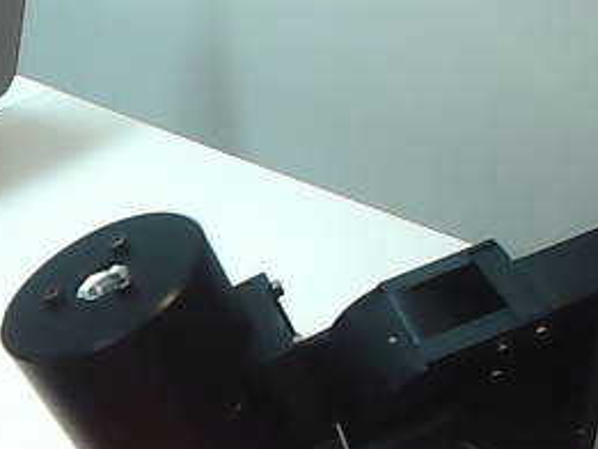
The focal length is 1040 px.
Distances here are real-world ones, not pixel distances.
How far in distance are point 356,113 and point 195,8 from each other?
0.261 m

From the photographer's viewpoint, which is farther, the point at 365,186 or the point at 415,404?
the point at 365,186

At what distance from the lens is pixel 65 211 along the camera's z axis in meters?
1.000

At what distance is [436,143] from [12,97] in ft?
1.731

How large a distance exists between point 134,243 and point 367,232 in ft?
2.665

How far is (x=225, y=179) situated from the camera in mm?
1150

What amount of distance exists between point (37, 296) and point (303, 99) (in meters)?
1.106

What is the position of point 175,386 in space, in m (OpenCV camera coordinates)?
(-0.033, 0.043, 0.277)

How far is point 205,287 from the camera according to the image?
0.920ft

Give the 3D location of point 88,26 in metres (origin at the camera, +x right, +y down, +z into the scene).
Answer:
(-0.300, -0.282, 1.472)

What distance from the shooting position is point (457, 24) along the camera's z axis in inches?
49.71

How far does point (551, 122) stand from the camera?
126.4 centimetres

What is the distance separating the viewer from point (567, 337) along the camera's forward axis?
30.8 centimetres

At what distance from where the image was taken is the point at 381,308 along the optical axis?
0.328 metres

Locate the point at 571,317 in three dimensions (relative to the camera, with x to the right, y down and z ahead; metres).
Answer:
(0.080, 0.027, 0.308)

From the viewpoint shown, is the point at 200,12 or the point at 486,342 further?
the point at 200,12

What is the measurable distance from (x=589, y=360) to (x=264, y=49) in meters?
1.105

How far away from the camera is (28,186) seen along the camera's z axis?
3.374 feet

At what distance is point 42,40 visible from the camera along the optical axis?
1.513m

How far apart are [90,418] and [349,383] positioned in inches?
3.18
